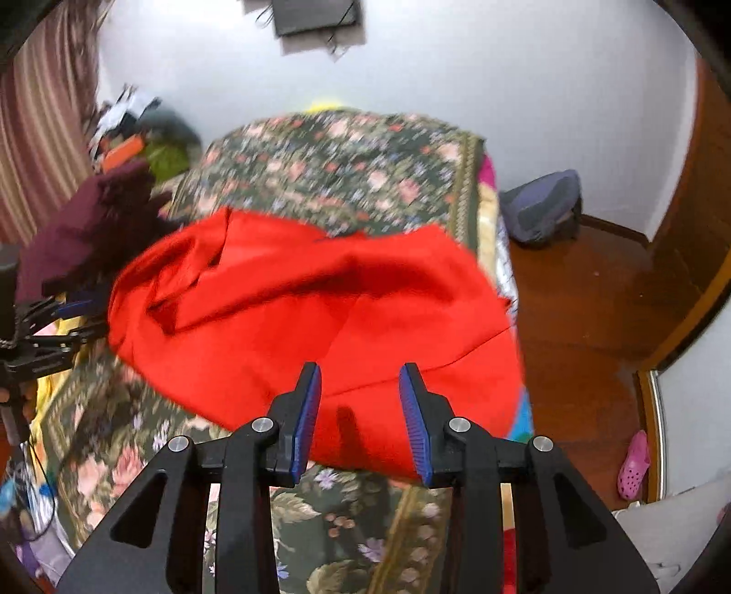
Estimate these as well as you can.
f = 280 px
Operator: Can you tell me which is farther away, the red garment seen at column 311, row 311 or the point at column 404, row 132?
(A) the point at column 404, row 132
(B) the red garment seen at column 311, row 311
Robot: A
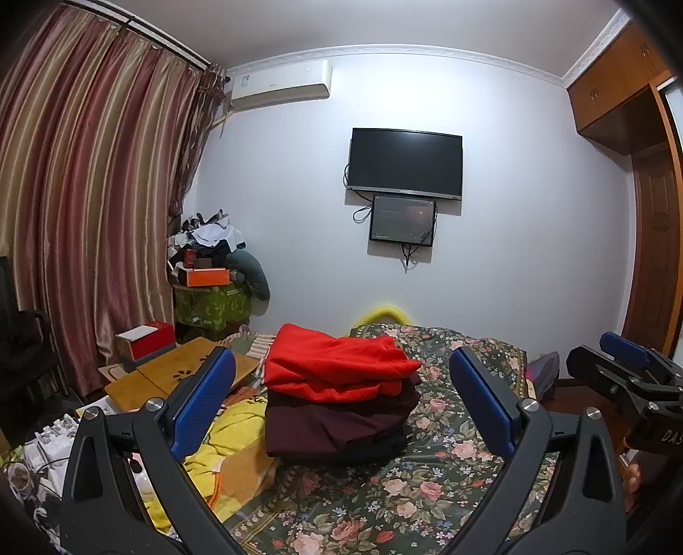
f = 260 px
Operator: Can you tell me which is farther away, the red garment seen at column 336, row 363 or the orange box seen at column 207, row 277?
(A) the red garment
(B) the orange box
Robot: B
